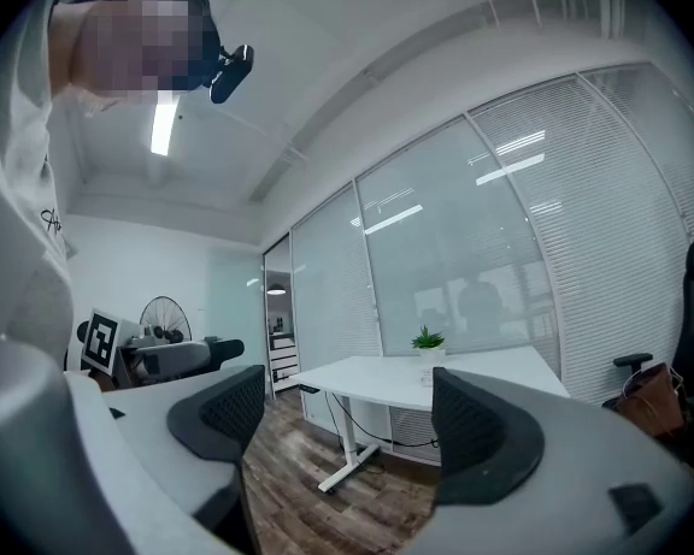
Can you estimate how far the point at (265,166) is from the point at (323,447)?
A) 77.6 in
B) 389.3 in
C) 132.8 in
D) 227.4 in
C
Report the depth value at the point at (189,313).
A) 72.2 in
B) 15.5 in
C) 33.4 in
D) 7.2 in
A
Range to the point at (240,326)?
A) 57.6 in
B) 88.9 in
B
